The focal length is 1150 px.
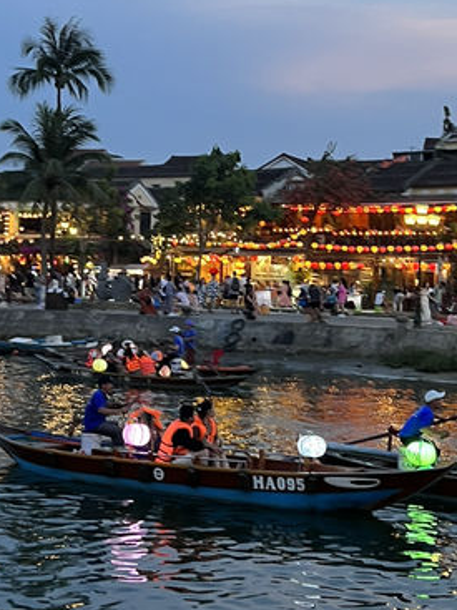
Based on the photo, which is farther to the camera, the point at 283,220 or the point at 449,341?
the point at 283,220

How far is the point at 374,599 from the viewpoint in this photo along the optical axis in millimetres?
15132

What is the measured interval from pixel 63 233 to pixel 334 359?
2970cm

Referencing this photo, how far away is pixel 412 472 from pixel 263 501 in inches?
103

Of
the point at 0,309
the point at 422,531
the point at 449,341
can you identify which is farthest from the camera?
the point at 0,309

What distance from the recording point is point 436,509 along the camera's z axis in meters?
20.1

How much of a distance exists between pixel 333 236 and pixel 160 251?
1444 centimetres

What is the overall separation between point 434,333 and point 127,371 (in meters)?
14.0

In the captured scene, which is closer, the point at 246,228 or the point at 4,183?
the point at 4,183

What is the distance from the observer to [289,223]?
61.3 m

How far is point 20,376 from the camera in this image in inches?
1524

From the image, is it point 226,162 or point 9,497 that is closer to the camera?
point 9,497

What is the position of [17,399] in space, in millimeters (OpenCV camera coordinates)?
(-6022, 2685, 32859)

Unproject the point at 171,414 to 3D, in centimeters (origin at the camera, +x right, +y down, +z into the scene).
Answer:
(-150, 287, 3053)

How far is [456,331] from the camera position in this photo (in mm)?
42657

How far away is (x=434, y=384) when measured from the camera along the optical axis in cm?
3829

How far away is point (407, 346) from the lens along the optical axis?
4284 cm

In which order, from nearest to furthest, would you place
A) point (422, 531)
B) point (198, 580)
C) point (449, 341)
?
1. point (198, 580)
2. point (422, 531)
3. point (449, 341)

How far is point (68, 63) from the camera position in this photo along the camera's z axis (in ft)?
182

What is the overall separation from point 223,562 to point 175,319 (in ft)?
105

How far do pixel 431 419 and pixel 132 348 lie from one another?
15760 mm

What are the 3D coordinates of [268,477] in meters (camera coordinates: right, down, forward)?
(0.65, 2.81, 19.12)

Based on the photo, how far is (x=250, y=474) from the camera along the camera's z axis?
19.2 m
